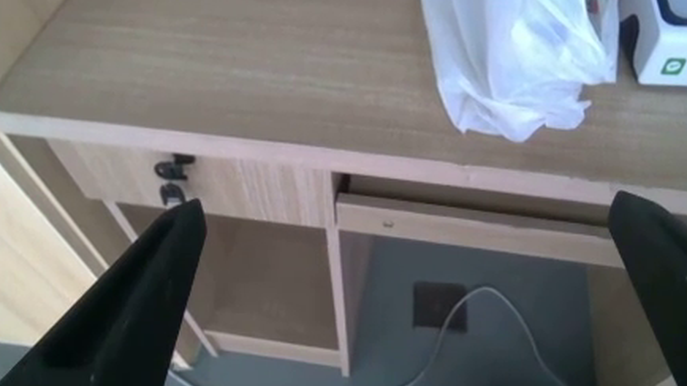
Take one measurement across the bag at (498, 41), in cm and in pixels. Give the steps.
Real size ≈ 15.2 cm
Edges: (431, 41), (616, 41)
Size in pixels = 616 − 431 = 185 px
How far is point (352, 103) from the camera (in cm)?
45.4
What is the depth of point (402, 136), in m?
0.433
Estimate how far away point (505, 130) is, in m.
0.419
